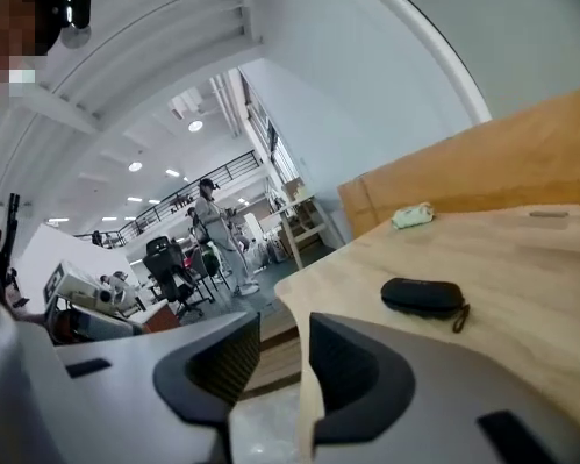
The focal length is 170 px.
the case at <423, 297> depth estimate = 25.7 cm
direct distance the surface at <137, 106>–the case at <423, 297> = 233.4 cm
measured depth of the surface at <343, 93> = 86.6 cm
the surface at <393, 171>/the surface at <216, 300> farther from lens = the surface at <216, 300>
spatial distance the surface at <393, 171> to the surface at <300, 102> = 114.3 cm
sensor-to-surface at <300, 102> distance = 139.6 cm
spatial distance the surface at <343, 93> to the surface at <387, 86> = 35.6 cm
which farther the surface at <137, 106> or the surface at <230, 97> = the surface at <230, 97>
